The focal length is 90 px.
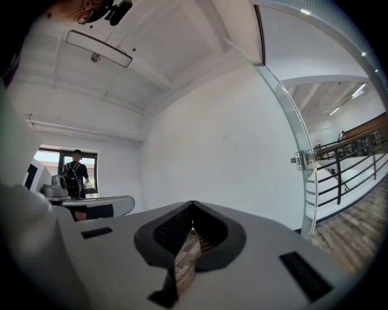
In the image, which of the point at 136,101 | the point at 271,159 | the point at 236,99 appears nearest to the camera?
the point at 271,159

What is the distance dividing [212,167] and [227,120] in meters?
0.676

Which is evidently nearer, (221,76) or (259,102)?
(259,102)

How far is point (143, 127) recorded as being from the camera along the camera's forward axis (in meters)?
2.265

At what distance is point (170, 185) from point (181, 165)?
1.499 feet

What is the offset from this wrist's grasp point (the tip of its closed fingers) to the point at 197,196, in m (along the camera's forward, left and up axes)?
(1.198, -0.048, -0.563)

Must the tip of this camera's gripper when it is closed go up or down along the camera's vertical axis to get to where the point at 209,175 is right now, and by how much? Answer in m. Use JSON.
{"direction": "down", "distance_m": 0.227}

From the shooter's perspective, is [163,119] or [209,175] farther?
[163,119]

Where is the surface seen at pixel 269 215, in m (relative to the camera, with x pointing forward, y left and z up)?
(0.781, -0.899, -0.728)

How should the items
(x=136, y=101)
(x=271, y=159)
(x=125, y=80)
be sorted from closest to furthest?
(x=271, y=159)
(x=125, y=80)
(x=136, y=101)

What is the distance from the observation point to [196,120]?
4.634 feet

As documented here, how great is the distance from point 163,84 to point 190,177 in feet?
7.315

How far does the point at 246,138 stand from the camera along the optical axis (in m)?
1.017

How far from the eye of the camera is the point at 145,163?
2.053m

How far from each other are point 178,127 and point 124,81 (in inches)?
74.61

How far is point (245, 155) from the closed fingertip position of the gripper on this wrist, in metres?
1.106

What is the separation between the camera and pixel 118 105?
1.934m

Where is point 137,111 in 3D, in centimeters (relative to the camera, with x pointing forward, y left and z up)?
(238.9, 173.8, 134.8)

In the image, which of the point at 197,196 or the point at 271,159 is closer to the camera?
the point at 271,159

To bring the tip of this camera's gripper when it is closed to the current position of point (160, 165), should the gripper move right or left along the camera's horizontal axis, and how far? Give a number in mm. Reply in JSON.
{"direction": "left", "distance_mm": 667}

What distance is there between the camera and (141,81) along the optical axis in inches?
67.09

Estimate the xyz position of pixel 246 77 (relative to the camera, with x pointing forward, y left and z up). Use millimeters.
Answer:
(1019, -789, 1163)

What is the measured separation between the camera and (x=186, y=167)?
1438 millimetres

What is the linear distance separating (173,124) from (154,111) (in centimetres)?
108.3

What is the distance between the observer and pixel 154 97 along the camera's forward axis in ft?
7.576

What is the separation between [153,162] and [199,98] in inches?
62.36

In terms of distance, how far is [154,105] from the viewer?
2.294 metres
